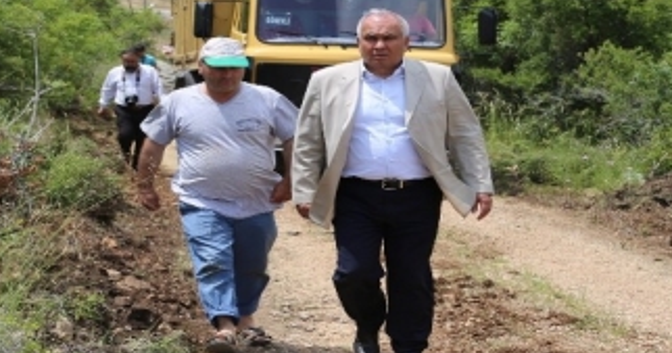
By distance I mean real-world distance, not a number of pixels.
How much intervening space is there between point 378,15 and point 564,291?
11.7ft

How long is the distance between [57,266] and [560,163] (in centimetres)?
954

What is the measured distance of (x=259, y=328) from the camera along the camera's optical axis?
28.9 ft

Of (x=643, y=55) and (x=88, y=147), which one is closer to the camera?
(x=88, y=147)

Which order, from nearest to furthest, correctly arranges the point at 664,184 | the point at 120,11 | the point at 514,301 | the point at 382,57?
1. the point at 382,57
2. the point at 514,301
3. the point at 664,184
4. the point at 120,11

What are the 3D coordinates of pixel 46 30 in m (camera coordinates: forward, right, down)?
(20.53, -3.65, -1.85)

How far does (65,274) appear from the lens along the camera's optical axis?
358 inches

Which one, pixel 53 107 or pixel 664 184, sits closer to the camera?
pixel 664 184

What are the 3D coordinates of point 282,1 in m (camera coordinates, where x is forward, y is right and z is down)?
(15.82, -0.52, -1.72)

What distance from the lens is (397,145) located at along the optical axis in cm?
805

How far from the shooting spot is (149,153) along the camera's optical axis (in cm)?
871

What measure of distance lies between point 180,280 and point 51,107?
10913 millimetres

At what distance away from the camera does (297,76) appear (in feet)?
50.5

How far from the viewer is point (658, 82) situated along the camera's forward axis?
18.1 metres

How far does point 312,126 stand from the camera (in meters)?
8.20

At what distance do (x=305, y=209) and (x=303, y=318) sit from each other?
75.7 inches

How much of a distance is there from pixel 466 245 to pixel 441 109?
5023mm

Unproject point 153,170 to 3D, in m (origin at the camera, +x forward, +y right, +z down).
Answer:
(8.75, -0.98, -0.03)

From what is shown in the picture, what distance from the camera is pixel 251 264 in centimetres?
872

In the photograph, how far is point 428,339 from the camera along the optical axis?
8.66 m

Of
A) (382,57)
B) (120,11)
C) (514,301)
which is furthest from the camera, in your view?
(120,11)

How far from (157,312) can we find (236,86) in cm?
142

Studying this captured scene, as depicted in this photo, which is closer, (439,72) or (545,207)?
(439,72)
